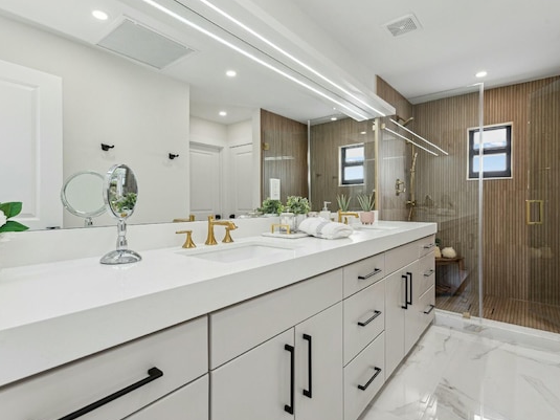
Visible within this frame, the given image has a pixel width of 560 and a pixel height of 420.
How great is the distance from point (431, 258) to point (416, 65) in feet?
5.79

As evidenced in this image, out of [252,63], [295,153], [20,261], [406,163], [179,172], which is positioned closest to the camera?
[20,261]

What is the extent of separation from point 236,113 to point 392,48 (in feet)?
5.49

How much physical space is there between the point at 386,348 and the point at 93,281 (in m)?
1.54

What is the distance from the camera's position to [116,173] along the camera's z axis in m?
1.11

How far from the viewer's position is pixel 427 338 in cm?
246

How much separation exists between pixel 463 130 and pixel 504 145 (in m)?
0.81

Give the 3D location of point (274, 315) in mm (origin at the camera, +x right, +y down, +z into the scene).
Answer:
(-14, 331, 958)

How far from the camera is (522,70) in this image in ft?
9.39

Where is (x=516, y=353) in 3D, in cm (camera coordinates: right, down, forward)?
(176, 106, 220)

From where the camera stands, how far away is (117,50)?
1.17m

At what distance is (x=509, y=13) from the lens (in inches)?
78.5

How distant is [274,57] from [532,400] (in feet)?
8.02

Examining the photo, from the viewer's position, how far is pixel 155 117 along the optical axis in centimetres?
129

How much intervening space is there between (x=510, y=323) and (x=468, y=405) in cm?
137

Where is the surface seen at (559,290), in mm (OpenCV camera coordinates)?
(2635, 757, 2769)

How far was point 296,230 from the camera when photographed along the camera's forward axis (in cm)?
191

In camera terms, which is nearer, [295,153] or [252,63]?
[252,63]

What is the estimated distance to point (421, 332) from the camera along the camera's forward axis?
231 centimetres

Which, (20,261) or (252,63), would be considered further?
(252,63)

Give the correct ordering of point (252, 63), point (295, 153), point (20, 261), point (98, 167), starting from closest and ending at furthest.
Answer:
point (20, 261)
point (98, 167)
point (252, 63)
point (295, 153)

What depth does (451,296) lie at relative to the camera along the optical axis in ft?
9.72

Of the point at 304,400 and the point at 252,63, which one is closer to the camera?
the point at 304,400
